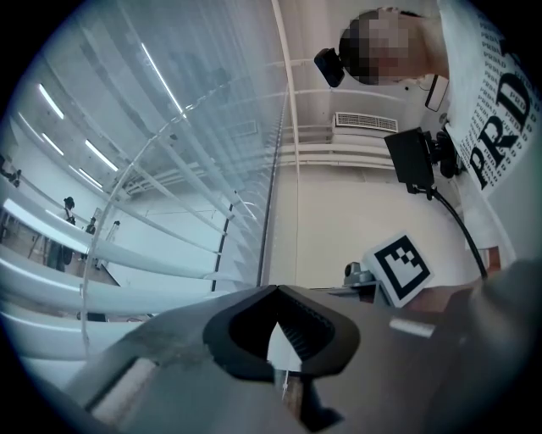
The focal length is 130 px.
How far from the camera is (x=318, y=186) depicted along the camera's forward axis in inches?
75.53

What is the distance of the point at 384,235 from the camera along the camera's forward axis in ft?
4.900

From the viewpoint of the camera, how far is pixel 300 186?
1.947 metres

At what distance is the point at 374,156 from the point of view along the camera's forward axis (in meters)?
1.638

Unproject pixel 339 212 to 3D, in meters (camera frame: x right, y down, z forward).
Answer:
(0.959, -0.062, 1.710)

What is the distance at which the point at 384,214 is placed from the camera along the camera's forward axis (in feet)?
5.289

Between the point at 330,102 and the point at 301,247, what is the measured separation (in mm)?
2090

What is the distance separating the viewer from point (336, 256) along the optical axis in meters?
1.482

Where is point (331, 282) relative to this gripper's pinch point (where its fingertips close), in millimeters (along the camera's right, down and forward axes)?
(708, 745, 1255)

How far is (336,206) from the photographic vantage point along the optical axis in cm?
175.1

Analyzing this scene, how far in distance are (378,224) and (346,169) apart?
108.7 cm

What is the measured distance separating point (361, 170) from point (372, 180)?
0.273 meters

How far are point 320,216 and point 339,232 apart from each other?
335mm

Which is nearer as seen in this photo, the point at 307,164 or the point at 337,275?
the point at 337,275

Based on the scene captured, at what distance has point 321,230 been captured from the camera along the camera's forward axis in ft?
5.364

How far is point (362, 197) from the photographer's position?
5.789ft

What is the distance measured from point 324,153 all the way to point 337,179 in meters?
0.519

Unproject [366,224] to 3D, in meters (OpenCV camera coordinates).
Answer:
(1.349, 0.108, 1.595)

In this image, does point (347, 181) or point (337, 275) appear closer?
point (337, 275)

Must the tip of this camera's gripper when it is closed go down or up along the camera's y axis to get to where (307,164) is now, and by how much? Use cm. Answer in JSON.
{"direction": "up", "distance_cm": 81.4}

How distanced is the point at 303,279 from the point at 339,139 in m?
1.917

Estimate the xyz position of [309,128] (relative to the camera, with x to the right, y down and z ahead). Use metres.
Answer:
(0.559, -1.326, 1.657)

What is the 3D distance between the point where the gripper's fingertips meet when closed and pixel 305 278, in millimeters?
1535
